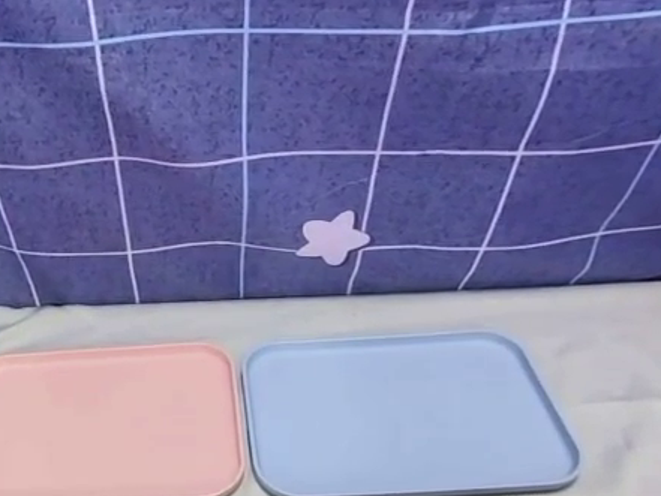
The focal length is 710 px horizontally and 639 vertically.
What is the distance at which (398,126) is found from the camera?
1.885 ft

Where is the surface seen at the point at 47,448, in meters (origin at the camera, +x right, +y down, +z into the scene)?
(-0.219, 0.175, 0.523)

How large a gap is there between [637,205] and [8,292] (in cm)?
56.9

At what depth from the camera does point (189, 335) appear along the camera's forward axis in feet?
2.12

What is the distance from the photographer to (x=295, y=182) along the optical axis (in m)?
0.60

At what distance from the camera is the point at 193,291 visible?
26.88 inches

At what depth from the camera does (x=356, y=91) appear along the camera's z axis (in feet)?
1.80

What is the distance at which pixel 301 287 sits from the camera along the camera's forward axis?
70.8cm

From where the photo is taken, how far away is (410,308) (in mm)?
709

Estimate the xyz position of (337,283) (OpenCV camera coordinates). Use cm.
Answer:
(0.6, 3.8, 70.2)

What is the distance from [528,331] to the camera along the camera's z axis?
2.248 ft

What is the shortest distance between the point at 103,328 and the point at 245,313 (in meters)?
0.14

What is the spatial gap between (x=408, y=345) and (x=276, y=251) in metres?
0.15

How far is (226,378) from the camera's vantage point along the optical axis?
0.60 metres

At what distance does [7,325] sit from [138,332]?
0.13 meters

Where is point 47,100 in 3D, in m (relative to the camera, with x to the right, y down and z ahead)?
(-0.204, -0.121, 0.500)

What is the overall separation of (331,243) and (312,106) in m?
0.15
